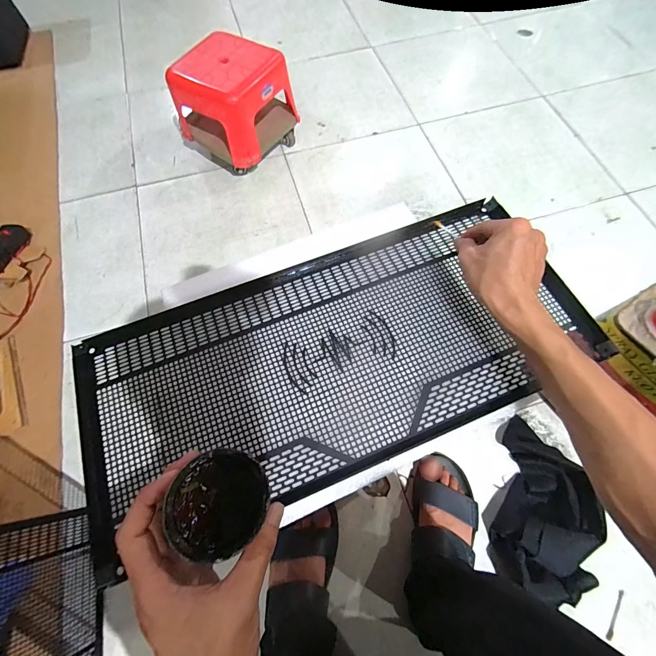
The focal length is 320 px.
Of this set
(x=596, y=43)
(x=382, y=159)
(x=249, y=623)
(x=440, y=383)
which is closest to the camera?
(x=249, y=623)

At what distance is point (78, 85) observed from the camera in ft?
3.189

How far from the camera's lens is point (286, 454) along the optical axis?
0.318m

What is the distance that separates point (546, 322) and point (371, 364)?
168 millimetres

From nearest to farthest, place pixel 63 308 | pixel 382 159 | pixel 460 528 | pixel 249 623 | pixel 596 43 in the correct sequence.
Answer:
pixel 249 623
pixel 460 528
pixel 63 308
pixel 382 159
pixel 596 43

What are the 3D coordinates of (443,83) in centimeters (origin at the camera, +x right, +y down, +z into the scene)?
(34.6, -73.0, 95.7)

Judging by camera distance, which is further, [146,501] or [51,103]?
[51,103]

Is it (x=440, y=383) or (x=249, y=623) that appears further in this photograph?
(x=440, y=383)

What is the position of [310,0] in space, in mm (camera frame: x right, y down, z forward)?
(-63, -1166, 1141)

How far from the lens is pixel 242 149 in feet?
2.443

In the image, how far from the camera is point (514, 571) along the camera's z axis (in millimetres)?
480

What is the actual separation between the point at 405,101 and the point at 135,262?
86.3 centimetres

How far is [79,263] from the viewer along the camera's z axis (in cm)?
75.0

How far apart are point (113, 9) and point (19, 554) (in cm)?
162.5

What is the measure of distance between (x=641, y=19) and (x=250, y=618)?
5.867 ft

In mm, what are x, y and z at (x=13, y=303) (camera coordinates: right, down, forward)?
(-686, -53, 699)

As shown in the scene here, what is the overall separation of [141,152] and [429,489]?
3.527 feet

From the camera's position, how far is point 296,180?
2.746 feet

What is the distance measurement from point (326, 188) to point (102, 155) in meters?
0.628

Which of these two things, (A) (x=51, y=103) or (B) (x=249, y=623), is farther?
(A) (x=51, y=103)

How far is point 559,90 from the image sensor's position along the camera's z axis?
0.936 meters

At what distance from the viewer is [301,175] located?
84.0cm

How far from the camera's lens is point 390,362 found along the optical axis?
350 mm
